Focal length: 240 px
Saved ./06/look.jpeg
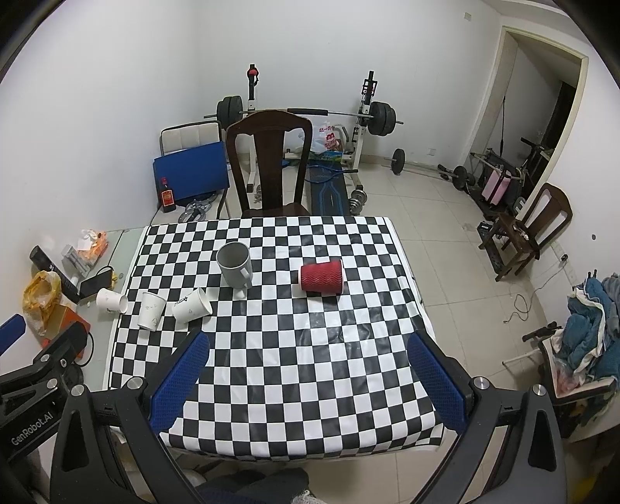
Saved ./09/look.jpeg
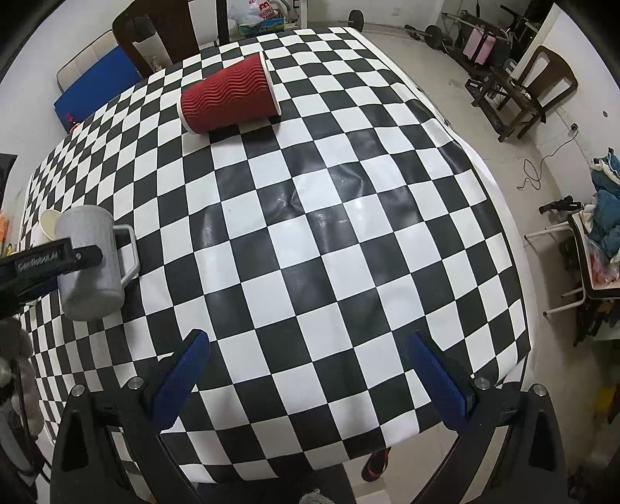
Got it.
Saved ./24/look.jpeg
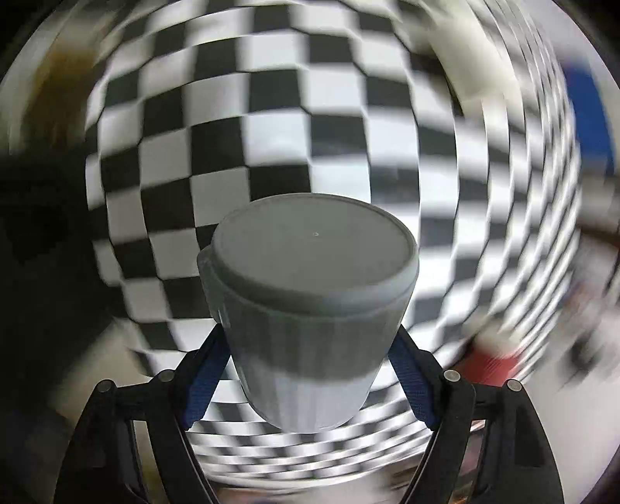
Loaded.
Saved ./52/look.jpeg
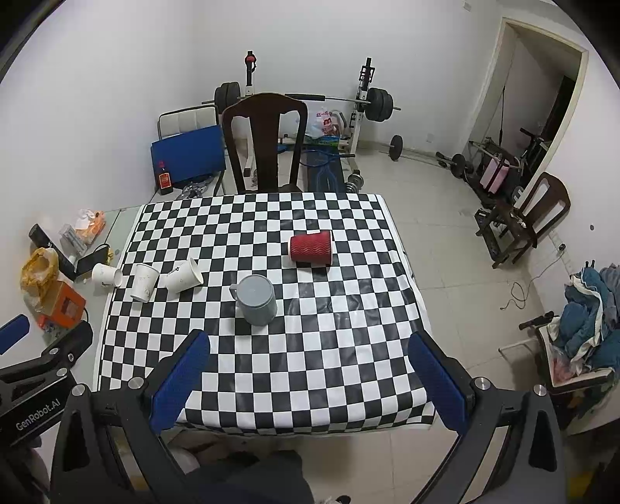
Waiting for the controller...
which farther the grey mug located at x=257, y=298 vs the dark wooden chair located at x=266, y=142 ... dark wooden chair
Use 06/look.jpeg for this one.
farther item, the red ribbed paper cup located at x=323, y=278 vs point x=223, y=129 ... point x=223, y=129
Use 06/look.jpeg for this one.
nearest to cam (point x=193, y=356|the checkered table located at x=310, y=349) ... point x=193, y=356
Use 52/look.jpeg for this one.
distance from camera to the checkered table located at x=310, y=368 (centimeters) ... 47.4
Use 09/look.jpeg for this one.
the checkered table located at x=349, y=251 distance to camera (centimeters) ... 21.7
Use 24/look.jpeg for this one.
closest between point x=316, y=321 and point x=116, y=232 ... point x=316, y=321
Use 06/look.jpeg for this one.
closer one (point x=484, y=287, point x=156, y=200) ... point x=156, y=200
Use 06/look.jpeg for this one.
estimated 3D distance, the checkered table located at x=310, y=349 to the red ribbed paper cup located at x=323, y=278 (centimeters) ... 17.1
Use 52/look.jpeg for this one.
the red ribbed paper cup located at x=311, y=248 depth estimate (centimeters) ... 57.4
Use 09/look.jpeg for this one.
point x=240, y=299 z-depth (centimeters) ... 20.7
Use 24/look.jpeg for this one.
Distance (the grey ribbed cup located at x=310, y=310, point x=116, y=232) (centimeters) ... 21.5
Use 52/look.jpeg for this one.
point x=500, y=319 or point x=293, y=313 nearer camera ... point x=293, y=313
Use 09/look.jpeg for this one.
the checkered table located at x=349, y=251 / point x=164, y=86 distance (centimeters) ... 42.7
